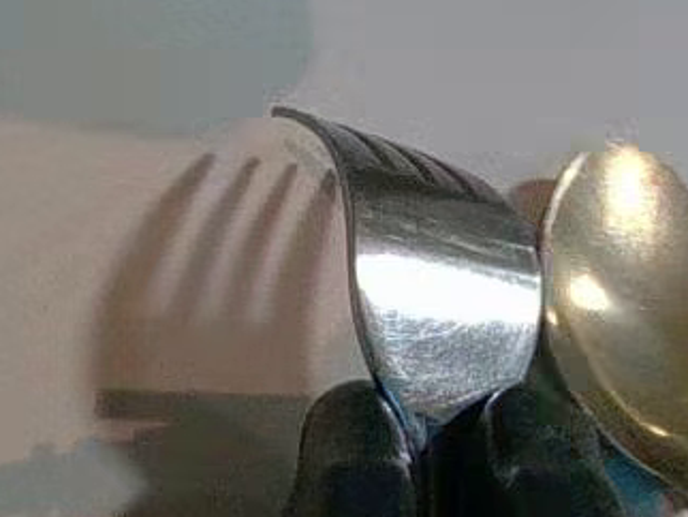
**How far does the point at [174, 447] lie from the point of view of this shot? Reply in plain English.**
Depth: 11.5 centimetres.

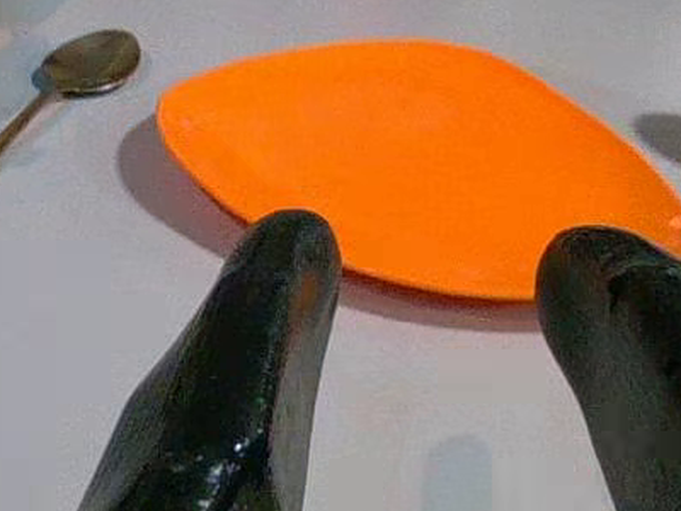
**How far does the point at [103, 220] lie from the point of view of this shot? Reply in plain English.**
Depth: 25.2 centimetres.

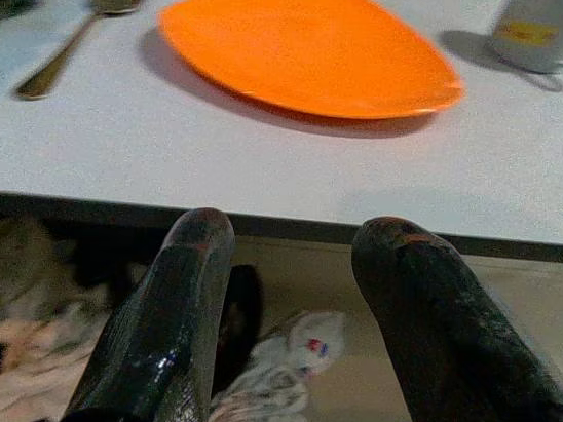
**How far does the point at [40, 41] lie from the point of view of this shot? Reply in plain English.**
Depth: 28.8 centimetres.

